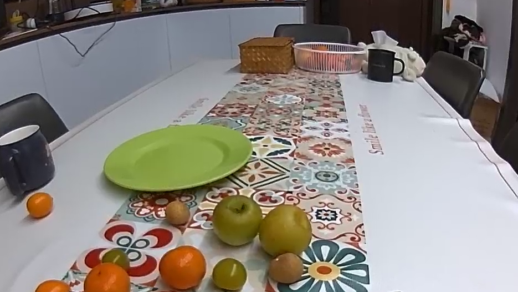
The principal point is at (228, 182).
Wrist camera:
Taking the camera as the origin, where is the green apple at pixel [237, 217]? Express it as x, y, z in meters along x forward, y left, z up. (0.315, -0.002, -0.023)
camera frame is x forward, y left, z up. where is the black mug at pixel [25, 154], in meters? (0.435, 0.310, 0.056)
